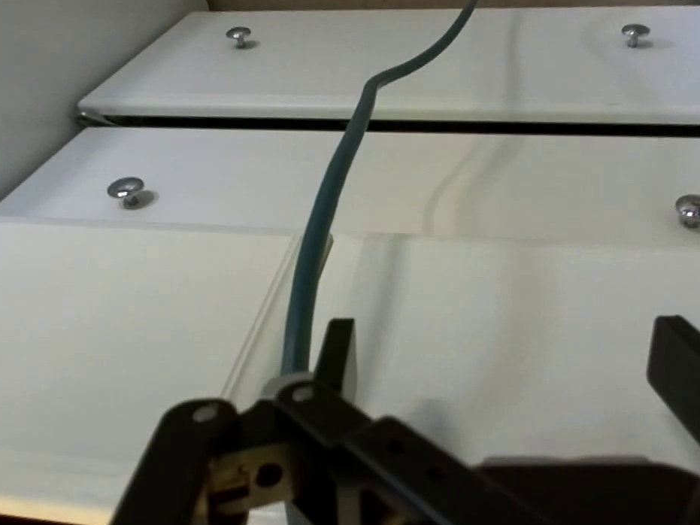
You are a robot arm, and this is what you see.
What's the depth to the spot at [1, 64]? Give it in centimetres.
The spot at [1, 64] is at a depth of 54.8 centimetres.
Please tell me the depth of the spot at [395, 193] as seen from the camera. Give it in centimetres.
Measured from the camera, the spot at [395, 193] is 49.1 centimetres away.
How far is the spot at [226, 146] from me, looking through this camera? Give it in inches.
From where the picture was taken, the spot at [226, 146] is about 22.5 inches away.
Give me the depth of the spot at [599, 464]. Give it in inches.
The spot at [599, 464] sits 3.6 inches from the camera.
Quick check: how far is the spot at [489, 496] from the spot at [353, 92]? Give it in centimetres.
A string stretched from the spot at [489, 496] to the spot at [353, 92] would measure 55.7 centimetres.
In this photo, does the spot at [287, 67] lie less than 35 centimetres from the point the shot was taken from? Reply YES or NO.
NO
